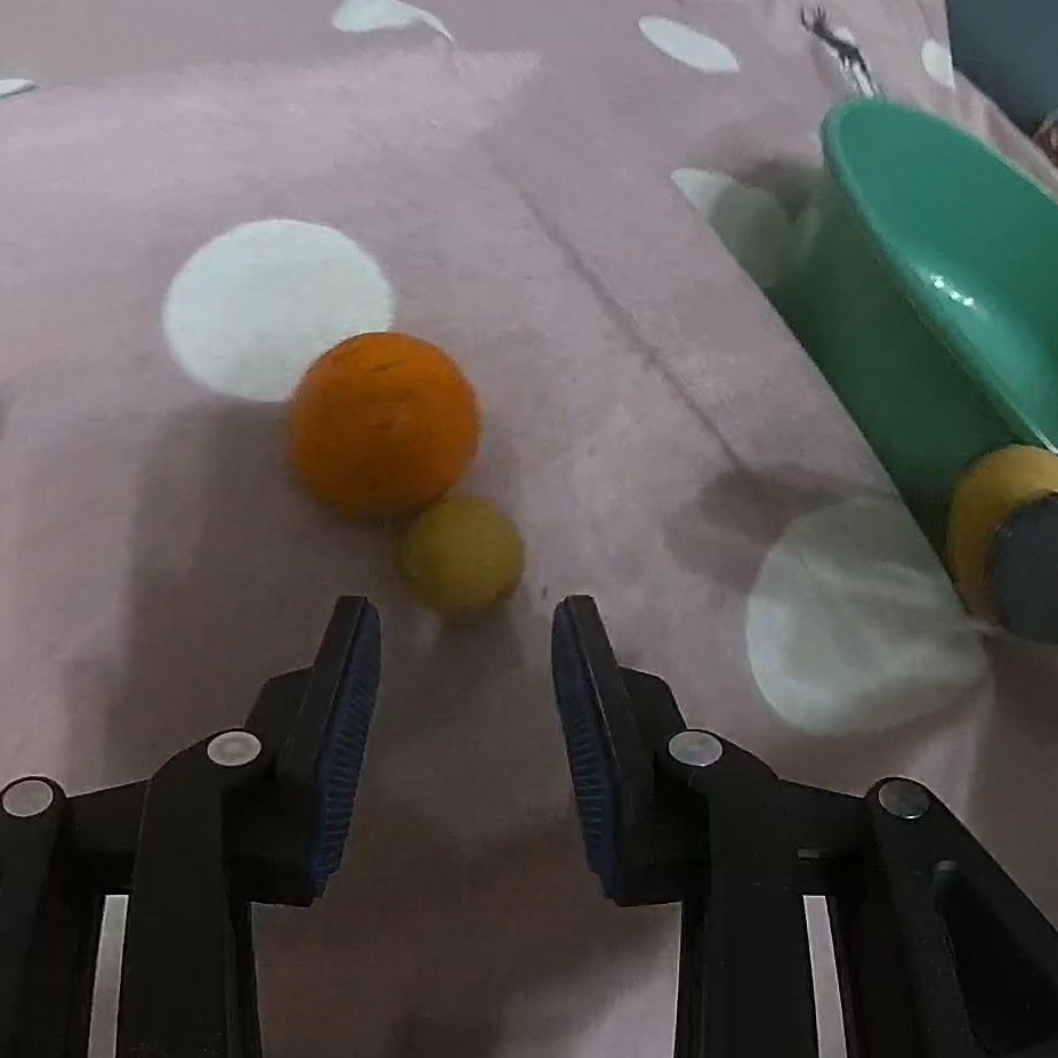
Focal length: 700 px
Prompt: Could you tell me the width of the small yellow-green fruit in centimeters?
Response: 2.7 centimeters wide.

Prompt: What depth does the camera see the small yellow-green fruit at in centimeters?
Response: About 14.8 centimeters.

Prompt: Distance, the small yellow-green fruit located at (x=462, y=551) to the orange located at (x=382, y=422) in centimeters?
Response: They're about 3.2 centimeters apart.

